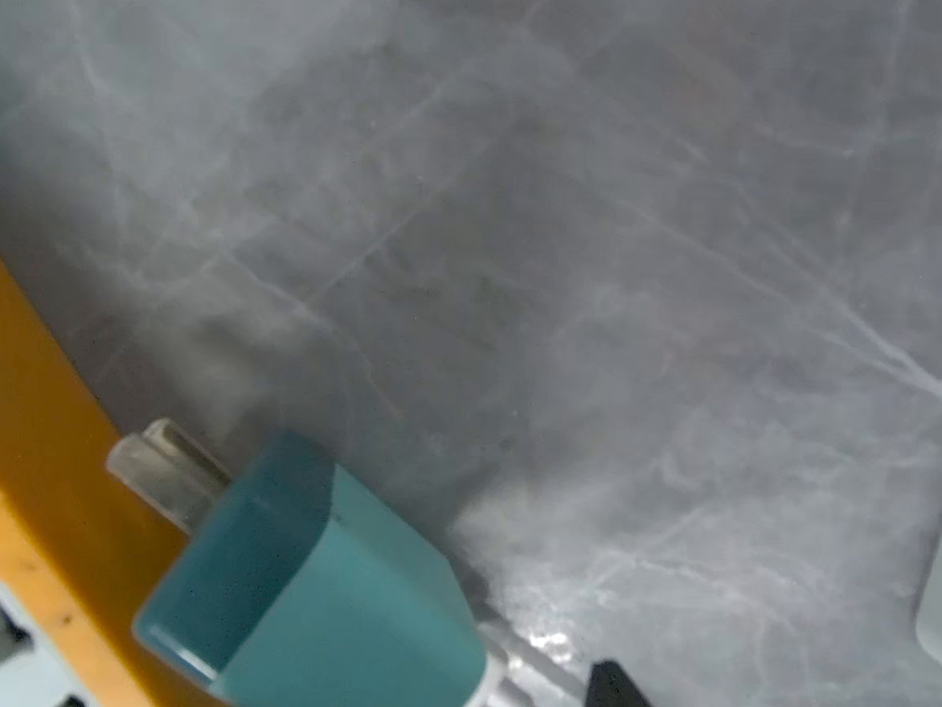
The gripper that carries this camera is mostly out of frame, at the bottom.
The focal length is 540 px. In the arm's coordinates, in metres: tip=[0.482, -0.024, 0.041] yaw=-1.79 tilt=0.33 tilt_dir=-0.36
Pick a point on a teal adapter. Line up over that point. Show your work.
Teal adapter: at (326, 618)
Spot straight below the gripper: (427, 617)
Error right in the picture ≈ -0.015 m
Error up in the picture ≈ 0.022 m
Picture right, in the arm's axes = (cos(yaw), sin(yaw)) = (cos(-1.79), sin(-1.79)) = (-0.217, -0.976)
Picture up, in the arm's axes = (-sin(yaw), cos(yaw)) = (0.976, -0.217)
Move = error right * picture right + error up * picture up = -0.015 * (-0.217, -0.976) + 0.022 * (0.976, -0.217) = (0.025, 0.010) m
Goal = tip + move = (0.482, -0.024) + (0.025, 0.010) = (0.507, -0.014) m
Distance to move = sqrt(0.025^2 + 0.010^2) = 0.027 m
Lined up before moving (within 0.02 m)? 0.027 >= 0.02, so no
